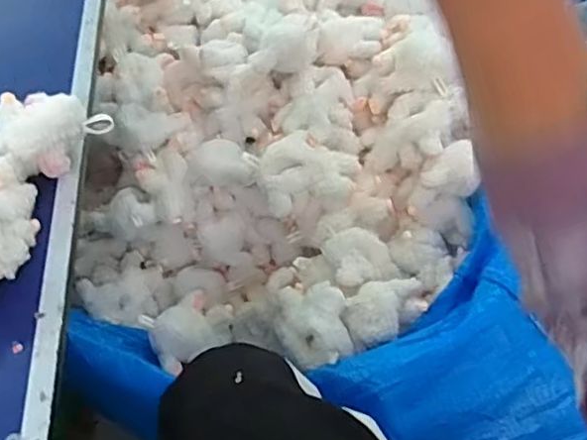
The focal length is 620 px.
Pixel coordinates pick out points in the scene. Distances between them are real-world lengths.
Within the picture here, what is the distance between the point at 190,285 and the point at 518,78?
2.076ft

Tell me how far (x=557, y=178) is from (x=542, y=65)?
56 mm

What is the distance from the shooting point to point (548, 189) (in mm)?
312

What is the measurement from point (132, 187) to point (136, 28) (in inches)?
11.13

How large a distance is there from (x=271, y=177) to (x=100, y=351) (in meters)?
0.299

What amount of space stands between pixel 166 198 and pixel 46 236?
0.333 m

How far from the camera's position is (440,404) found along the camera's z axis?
644mm

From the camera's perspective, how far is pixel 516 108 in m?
0.299

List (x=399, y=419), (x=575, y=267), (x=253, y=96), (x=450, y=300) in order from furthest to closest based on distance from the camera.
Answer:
(x=253, y=96) → (x=450, y=300) → (x=399, y=419) → (x=575, y=267)

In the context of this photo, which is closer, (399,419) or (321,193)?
(399,419)

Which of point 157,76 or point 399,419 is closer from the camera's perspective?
point 399,419

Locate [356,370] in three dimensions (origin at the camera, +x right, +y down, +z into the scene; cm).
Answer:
(6.8, 16.5, 67.6)

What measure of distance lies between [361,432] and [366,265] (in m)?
0.260

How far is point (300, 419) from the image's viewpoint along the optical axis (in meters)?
0.507

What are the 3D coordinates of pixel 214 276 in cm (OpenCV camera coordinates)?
(-11.1, 8.0, 85.5)

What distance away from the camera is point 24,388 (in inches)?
17.68

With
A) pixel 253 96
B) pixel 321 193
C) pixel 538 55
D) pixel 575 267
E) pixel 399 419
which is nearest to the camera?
pixel 538 55

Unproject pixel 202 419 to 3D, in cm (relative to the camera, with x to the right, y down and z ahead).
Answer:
(-7.7, 16.9, 51.2)

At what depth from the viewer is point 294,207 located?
789mm

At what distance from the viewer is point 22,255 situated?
49.0cm

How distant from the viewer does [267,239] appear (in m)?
0.871

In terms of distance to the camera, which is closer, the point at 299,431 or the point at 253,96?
the point at 299,431

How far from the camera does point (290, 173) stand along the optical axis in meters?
0.777
